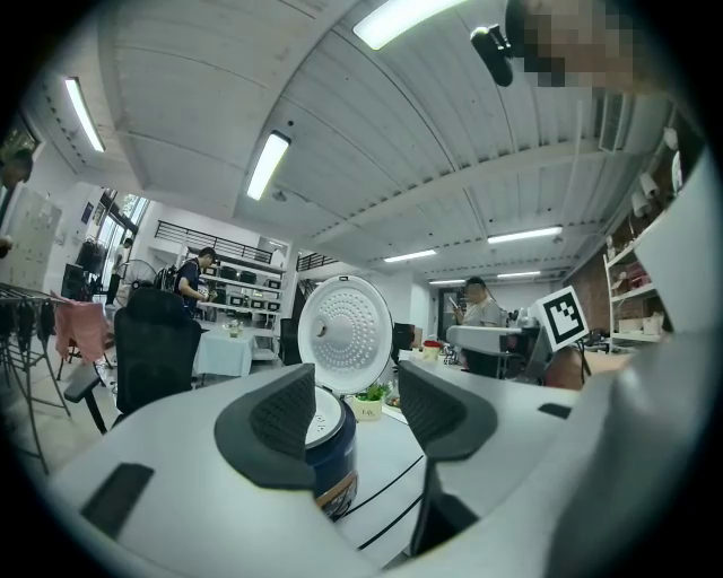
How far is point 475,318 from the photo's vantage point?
1422 millimetres

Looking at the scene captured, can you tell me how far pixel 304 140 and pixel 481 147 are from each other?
6.034 ft

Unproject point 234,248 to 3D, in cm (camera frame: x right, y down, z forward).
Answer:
(-552.7, -152.0, 645.3)

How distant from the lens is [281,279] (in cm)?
333.0

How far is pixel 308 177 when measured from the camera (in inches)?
78.74

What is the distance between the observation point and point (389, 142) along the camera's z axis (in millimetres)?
1424

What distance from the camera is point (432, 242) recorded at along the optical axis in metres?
3.52

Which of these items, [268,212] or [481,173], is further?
[268,212]

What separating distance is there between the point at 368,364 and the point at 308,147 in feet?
6.93

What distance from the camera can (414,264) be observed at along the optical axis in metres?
4.93

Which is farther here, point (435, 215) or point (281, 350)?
point (435, 215)

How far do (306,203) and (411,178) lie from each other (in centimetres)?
148.0

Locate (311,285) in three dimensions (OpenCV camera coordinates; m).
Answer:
(-1.876, 0.065, 6.412)

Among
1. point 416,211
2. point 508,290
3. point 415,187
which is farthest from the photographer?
point 508,290

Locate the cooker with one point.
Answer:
[330,456]

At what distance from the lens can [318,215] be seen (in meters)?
2.92

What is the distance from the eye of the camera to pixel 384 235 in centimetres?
346.1

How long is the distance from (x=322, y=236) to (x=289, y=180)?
1610 mm
